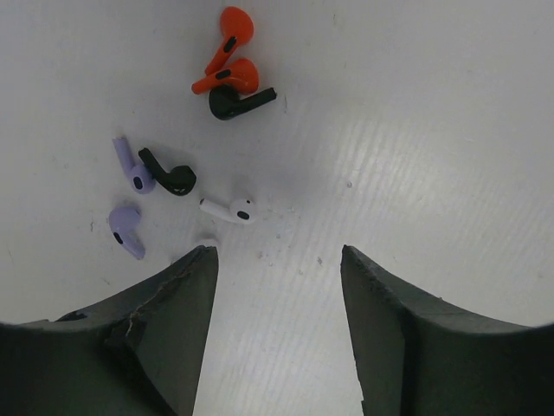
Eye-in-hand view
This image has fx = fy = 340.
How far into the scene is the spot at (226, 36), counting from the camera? 153 millimeters
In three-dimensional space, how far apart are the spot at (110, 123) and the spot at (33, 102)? 40 millimeters
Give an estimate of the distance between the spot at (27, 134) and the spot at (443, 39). 216 millimeters
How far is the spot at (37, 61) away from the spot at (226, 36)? 96 millimeters
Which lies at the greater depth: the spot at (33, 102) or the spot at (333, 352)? The spot at (333, 352)
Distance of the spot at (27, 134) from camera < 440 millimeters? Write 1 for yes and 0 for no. 1
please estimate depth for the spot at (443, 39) 161 millimeters
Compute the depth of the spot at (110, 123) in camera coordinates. 174 millimeters
